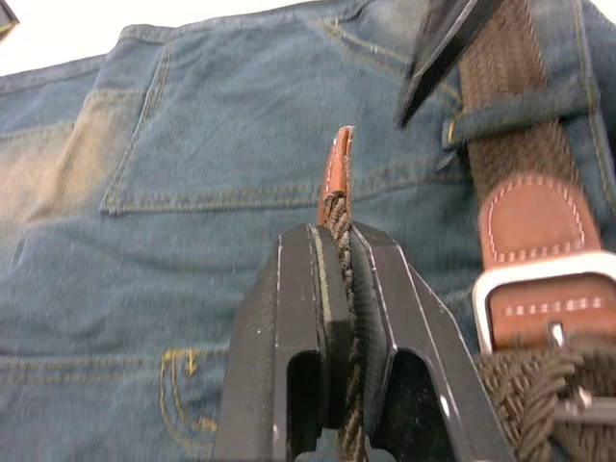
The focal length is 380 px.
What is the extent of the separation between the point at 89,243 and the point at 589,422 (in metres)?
0.221

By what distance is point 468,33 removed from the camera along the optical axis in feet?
0.384

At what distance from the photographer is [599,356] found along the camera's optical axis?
88 millimetres

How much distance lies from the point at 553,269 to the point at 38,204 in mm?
262

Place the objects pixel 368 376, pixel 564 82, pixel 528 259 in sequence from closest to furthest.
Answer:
pixel 368 376
pixel 528 259
pixel 564 82

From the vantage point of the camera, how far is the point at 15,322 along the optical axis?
6.97 inches

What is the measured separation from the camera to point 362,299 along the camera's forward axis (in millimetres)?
68

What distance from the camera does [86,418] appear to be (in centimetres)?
15.7

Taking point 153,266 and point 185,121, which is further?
point 185,121

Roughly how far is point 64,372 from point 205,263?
3.09 inches

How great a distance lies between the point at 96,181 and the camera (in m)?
0.231

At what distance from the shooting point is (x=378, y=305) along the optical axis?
62 millimetres

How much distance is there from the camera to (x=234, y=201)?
7.79 inches

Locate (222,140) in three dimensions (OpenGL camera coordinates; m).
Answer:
(-0.050, 0.053, -0.225)

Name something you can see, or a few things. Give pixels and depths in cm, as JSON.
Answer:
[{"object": "braided belt", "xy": [338, 206], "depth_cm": 8.6}]

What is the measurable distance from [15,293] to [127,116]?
0.130 m

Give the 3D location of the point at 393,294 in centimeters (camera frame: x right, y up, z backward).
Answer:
(1.5, -1.1, -6.4)

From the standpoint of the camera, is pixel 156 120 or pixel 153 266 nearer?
pixel 153 266
